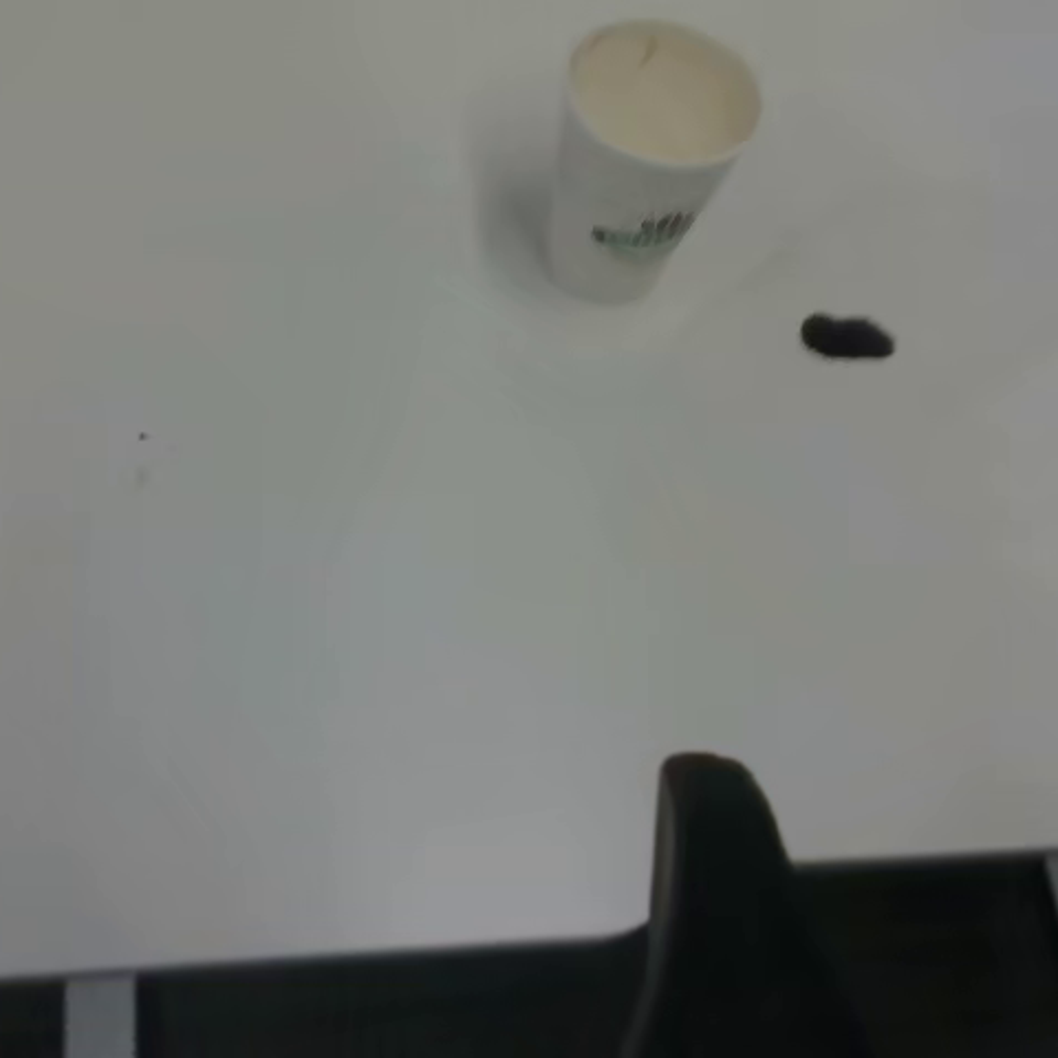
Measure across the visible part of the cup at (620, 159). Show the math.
Real size ≈ 7.3 cm
Opposite edges: (560, 151), (726, 173)
Apparent size = sqrt((726 - 560)^2 + (173 - 151)^2) = 167 px
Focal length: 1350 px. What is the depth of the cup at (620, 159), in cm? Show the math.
Depth = focal length * real size / apparent size = 1350 * 7.3 / 167 = 59.0 cm
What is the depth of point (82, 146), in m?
0.669
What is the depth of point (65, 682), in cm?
54.8
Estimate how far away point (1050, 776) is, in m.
0.578
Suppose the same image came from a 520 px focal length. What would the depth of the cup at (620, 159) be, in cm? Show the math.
Depth = focal length * real size / apparent size = 520 * 7.3 / 167 = 22.7 cm
